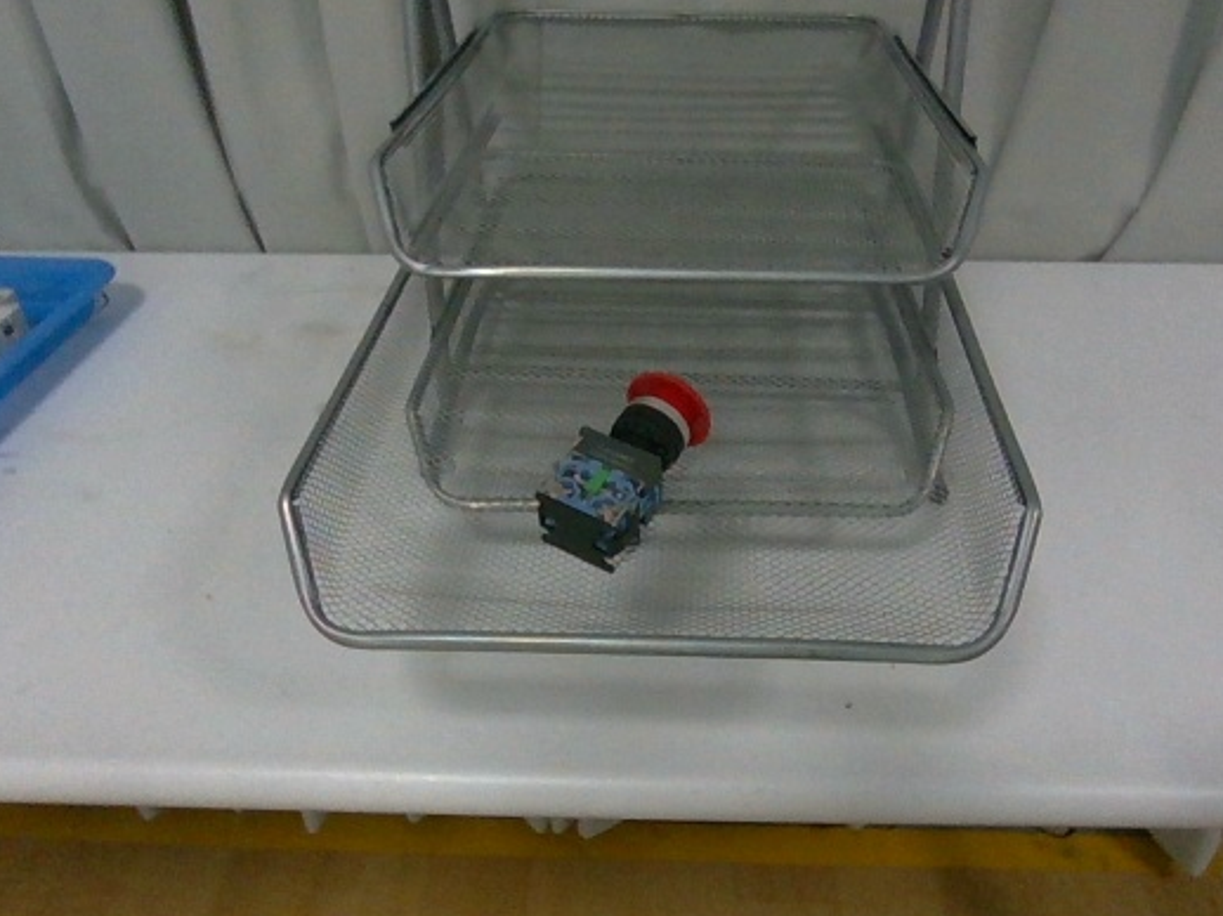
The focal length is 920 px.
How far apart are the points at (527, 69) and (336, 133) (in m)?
0.146
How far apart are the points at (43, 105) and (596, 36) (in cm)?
42.4
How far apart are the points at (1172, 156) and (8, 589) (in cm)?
82.0
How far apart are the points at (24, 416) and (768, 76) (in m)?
0.529
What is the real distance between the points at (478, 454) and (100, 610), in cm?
21.7
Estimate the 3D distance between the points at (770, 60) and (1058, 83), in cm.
19.1
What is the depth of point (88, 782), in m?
0.395
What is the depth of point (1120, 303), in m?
0.688
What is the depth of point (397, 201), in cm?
41.0
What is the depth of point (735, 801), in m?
0.374
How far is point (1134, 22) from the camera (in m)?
0.596
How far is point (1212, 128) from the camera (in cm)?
62.0
